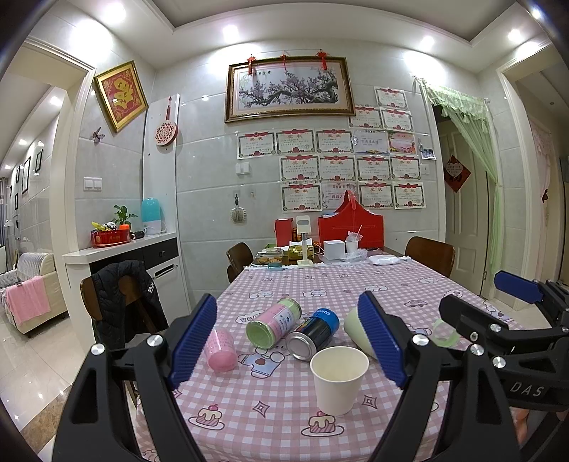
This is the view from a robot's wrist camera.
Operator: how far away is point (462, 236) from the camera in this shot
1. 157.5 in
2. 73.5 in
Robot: 2.
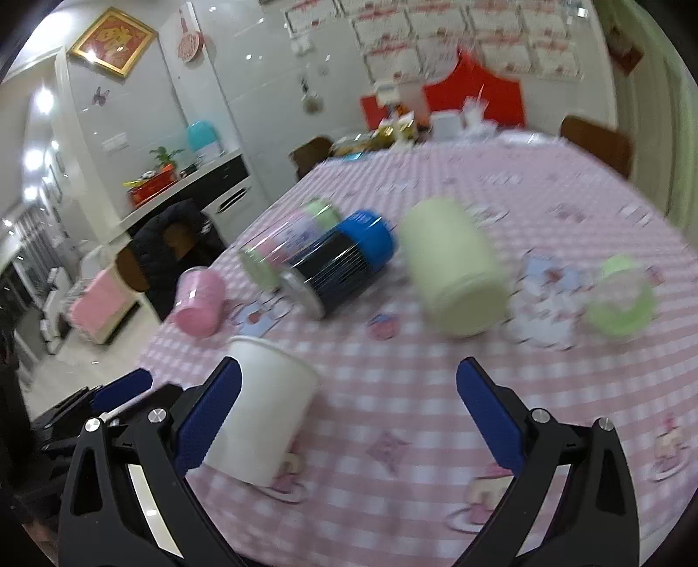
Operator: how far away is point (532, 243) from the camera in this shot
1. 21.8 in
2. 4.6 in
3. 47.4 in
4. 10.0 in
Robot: 4.
